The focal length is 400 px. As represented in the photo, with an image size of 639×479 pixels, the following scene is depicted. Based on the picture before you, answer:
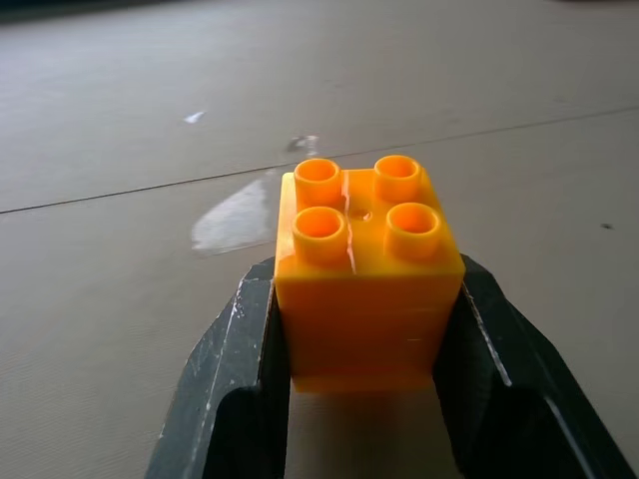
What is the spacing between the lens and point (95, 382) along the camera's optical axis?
99 millimetres

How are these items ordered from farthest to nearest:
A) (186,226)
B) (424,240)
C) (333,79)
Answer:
1. (333,79)
2. (186,226)
3. (424,240)

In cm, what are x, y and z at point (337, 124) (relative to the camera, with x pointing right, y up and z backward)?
(0.9, 5.6, -18.8)

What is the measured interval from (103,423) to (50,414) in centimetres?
1.4

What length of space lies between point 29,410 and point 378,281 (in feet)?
0.305

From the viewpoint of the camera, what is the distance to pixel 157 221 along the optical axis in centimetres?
14.6

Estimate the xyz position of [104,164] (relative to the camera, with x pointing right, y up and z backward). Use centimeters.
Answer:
(-9.6, 3.5, -17.4)

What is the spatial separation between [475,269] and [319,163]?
39mm

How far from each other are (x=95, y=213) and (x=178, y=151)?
46 mm

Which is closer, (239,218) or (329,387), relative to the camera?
(329,387)

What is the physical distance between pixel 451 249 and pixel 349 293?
19mm

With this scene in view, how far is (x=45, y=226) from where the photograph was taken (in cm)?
14.8

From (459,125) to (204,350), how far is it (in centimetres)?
16.4

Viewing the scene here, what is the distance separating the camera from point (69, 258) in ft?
0.438

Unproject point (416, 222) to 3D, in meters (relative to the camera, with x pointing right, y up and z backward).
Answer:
(0.018, 0.004, -0.072)

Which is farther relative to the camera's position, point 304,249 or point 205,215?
point 205,215

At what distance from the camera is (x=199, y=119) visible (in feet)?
0.646

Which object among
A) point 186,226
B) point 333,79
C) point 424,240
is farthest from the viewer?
point 333,79

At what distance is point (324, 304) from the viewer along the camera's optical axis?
69mm

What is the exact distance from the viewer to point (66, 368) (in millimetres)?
103

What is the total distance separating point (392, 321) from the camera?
2.82 inches

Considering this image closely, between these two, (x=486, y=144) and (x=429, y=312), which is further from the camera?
(x=486, y=144)

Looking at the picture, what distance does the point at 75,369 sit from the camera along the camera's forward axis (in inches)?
4.03
